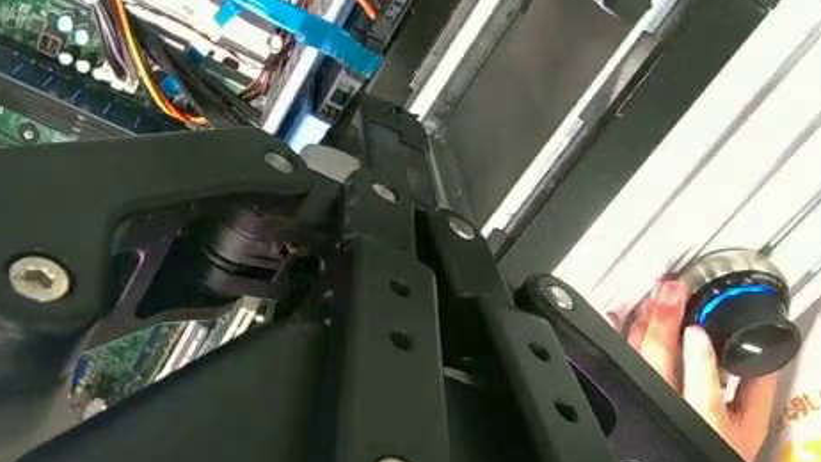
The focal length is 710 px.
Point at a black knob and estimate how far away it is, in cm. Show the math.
Position in the image: (740, 295)
Edge pixels: (723, 252), (756, 375)
Size in pixels = √((756 - 723)² + (375 - 252)²) = 127 px
True size ≈ 7.5 cm
Distance = focal length × true size / size in pixels = 710 × 7.5 / 127 = 41.9 cm
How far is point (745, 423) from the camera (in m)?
0.439
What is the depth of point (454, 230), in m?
0.129
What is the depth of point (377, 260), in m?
0.094
